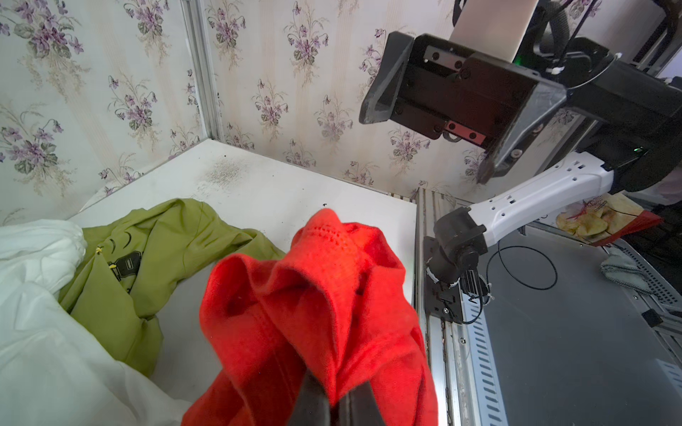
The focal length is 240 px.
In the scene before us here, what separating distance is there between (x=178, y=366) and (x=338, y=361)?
38.8 cm

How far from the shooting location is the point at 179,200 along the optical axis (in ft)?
1.398

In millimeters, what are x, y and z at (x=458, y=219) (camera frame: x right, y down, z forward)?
(225, 16, 443)

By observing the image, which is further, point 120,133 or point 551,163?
point 551,163

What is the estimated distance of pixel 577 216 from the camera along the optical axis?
66.6 cm

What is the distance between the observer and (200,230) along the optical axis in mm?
443

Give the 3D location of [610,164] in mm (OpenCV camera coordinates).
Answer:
(402, -62, 350)

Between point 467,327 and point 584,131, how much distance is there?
0.510m

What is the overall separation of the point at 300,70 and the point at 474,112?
0.601 metres

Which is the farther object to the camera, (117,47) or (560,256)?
(560,256)

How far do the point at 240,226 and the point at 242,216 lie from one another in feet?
0.102

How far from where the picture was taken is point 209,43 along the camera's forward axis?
702mm

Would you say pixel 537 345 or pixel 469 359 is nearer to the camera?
pixel 469 359

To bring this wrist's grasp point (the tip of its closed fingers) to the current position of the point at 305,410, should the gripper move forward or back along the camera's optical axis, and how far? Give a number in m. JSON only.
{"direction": "back", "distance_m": 0.034}

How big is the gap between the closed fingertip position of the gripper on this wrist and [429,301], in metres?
0.430

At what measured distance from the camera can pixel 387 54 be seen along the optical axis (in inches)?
7.24

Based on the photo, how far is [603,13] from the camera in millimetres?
465

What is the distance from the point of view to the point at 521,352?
426 mm

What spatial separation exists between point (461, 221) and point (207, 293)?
0.436 m

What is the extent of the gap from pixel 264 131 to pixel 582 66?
0.768m

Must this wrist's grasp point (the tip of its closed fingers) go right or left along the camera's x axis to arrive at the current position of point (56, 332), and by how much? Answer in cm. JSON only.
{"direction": "left", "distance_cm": 30.9}

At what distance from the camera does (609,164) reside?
35.2 cm

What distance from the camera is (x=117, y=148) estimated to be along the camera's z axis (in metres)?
0.580

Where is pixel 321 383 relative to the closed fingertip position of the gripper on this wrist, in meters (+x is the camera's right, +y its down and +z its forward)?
(-0.004, -0.005, -0.027)

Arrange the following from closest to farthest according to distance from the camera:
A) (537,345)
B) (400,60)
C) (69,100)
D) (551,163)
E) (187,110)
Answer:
(400,60) < (537,345) < (69,100) < (551,163) < (187,110)

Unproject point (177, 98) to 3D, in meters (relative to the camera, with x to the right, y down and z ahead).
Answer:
(-0.468, -0.305, 0.701)

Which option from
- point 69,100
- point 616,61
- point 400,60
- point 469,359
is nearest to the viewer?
point 400,60
